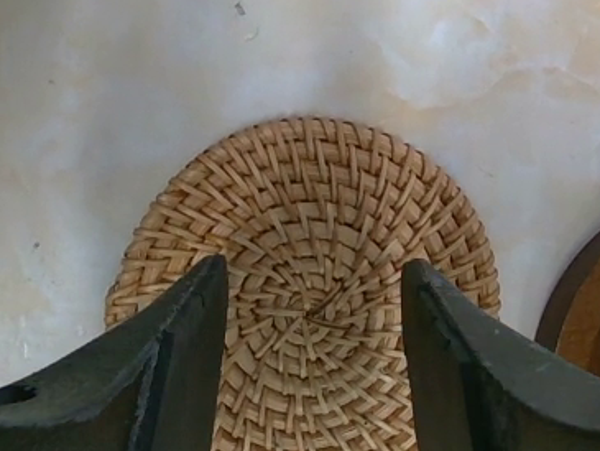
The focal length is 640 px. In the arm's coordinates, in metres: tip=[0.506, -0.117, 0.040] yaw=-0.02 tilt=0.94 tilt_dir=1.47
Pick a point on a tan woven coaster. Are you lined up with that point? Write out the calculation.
Tan woven coaster: pixel (314, 208)
Going straight down, the gripper lands at: (311, 273)
Gap right in the picture: about 0.001 m
Gap up in the picture: about 0.017 m
Picture right, in the arm's axes = (cos(yaw), sin(yaw)) = (cos(-0.02), sin(-0.02)) = (1.000, -0.020)
Picture up, in the arm's axes = (-sin(yaw), cos(yaw)) = (0.020, 1.000)
Move = gap right * picture right + gap up * picture up = 0.001 * (1.000, -0.020) + 0.017 * (0.020, 1.000) = (0.001, 0.017) m
Target = tip + move = (0.506, -0.117) + (0.001, 0.017) = (0.507, -0.100) m
Length of the move = sqrt(0.001^2 + 0.017^2) = 0.017 m
Lined up (within 0.02 m)? 0.017 < 0.02, so yes
